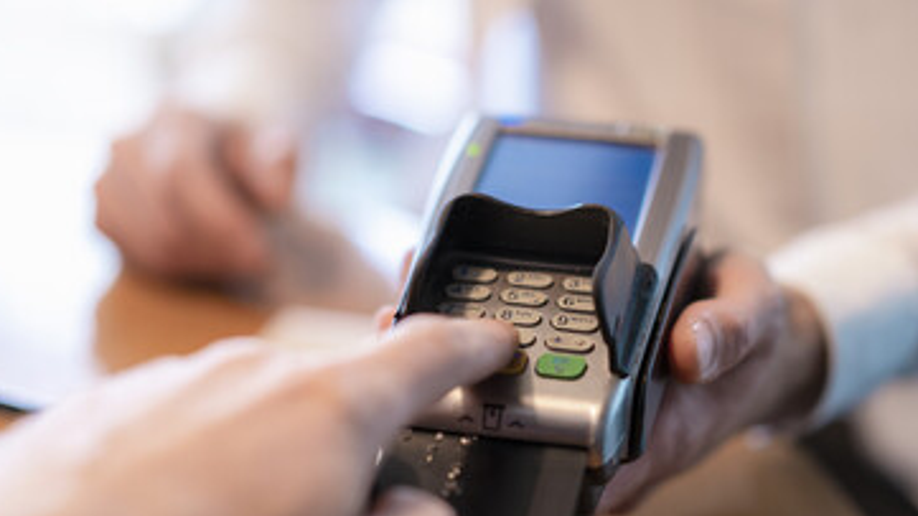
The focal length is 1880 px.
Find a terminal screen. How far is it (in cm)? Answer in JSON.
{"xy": [568, 174], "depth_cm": 72.8}
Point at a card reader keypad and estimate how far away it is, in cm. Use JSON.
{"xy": [532, 313], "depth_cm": 66.6}
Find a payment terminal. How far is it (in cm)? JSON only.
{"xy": [568, 316], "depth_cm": 66.3}
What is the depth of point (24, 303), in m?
0.945
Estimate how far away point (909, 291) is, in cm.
85.0
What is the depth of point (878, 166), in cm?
100.6
